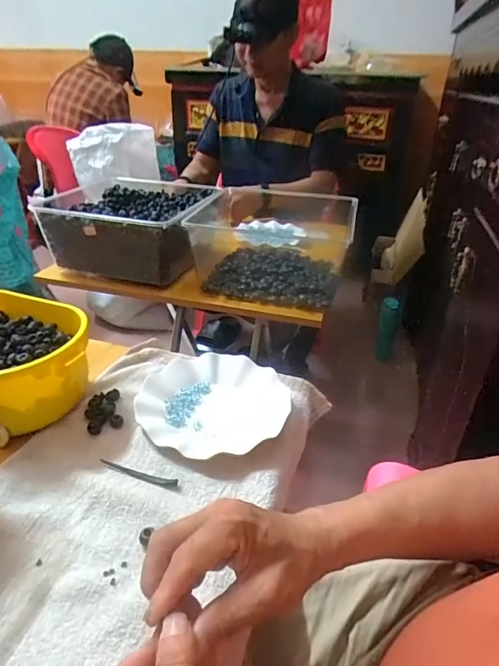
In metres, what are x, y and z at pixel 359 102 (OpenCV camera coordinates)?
(0.402, -0.842, 1.614)

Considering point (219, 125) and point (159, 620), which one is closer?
point (159, 620)

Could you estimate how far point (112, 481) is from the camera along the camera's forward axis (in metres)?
0.450

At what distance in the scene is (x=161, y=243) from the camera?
0.811m

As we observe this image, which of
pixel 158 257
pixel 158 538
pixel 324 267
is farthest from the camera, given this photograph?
pixel 324 267

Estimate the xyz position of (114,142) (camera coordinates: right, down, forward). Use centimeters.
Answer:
(-43.7, -61.7, 142.7)

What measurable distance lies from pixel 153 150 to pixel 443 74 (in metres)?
1.631

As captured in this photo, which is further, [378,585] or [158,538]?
[378,585]

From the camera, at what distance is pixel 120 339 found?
1.727 m

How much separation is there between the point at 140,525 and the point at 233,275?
57.7cm

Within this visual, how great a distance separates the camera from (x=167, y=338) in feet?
5.722

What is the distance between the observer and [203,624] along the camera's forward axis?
275 millimetres

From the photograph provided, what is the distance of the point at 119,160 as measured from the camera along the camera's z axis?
4.798 ft

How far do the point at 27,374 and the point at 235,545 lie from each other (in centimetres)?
29.0

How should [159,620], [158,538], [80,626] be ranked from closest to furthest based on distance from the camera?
[159,620], [158,538], [80,626]

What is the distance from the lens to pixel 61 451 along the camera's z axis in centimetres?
49.3

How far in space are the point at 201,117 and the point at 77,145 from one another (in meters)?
0.569

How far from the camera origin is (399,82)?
1.530m

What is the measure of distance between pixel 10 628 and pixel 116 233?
0.631 m

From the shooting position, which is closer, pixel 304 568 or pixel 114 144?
pixel 304 568

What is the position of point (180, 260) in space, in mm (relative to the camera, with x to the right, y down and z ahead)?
(-134, -142, 861)

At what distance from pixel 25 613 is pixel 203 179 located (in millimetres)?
1344

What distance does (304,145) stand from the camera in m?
1.407
